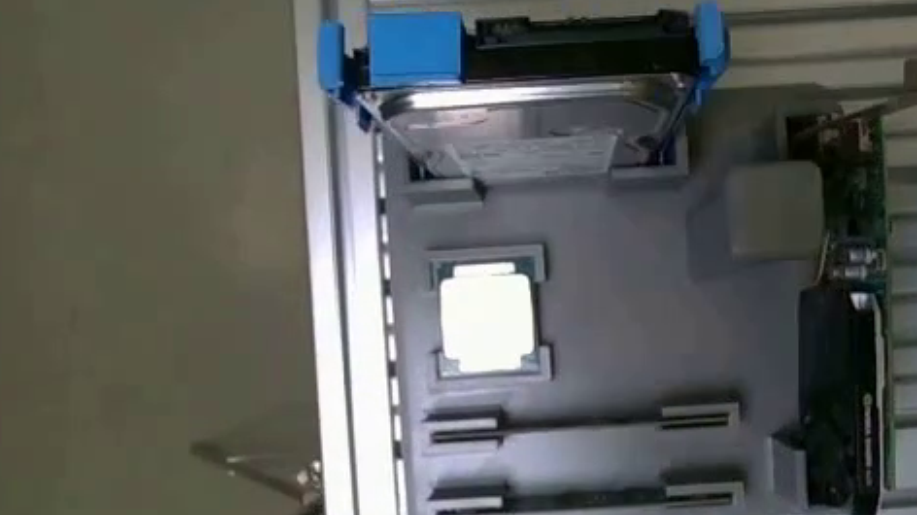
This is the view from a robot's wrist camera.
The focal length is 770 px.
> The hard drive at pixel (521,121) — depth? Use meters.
I'd estimate 0.242 m.
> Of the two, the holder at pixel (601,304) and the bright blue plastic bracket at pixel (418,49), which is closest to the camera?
It's the bright blue plastic bracket.
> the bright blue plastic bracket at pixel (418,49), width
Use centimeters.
2.6 cm wide.
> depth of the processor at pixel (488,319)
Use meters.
It's about 0.351 m away.
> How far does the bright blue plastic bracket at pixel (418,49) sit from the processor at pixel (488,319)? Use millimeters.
That's roughly 157 mm.
